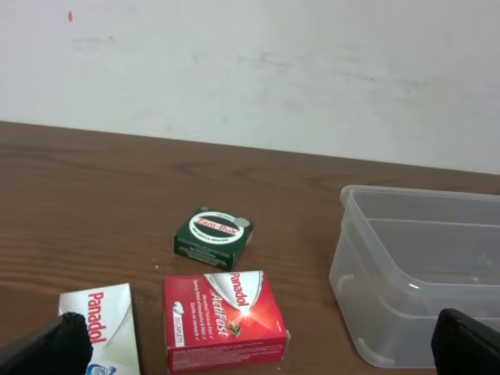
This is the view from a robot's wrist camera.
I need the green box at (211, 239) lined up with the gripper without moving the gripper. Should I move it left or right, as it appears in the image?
right
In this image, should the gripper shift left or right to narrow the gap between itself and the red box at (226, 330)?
left
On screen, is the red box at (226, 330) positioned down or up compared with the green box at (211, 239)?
down
